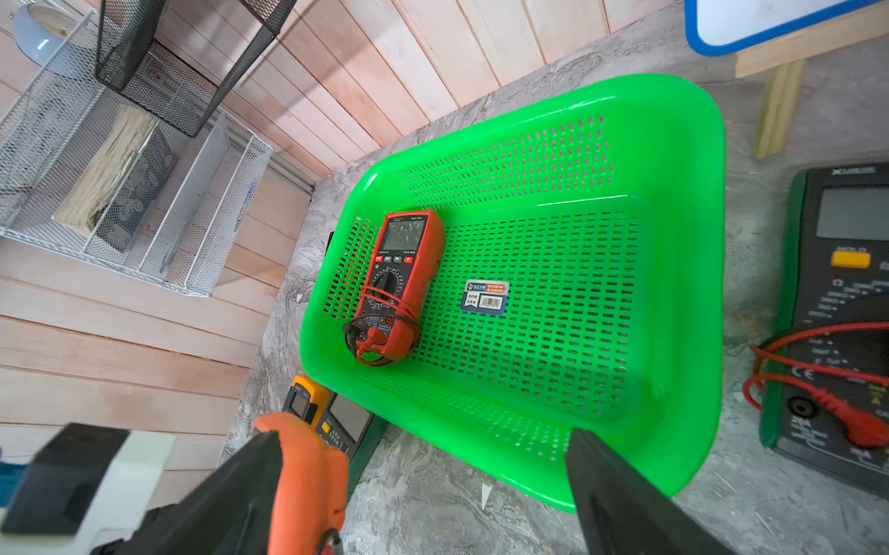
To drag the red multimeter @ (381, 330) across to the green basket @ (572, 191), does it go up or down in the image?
up
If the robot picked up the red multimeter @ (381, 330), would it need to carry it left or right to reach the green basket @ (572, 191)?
right
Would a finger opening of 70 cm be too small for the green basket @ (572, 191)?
No.
